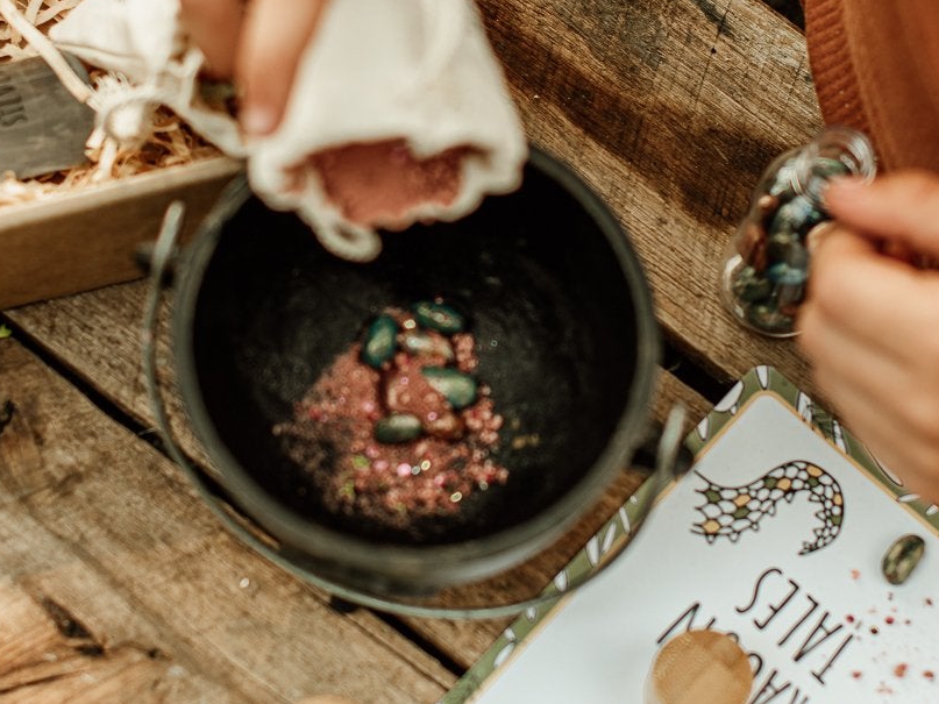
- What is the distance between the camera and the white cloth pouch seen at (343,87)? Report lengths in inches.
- approximately 21.6 inches
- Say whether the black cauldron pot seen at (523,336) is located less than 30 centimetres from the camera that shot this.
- no
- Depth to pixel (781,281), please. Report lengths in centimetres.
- approximately 67.5 centimetres
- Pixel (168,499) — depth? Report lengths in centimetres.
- approximately 66.5 centimetres
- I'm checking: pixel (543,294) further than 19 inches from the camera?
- yes
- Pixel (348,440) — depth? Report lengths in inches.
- approximately 24.9 inches
